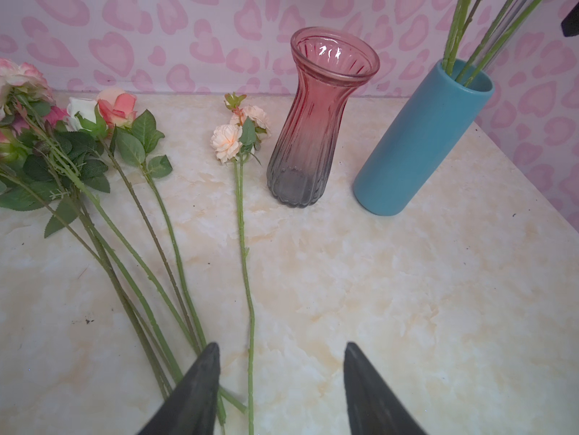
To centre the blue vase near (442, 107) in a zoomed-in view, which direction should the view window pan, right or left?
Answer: right
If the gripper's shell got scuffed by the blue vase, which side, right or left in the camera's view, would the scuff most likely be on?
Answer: right
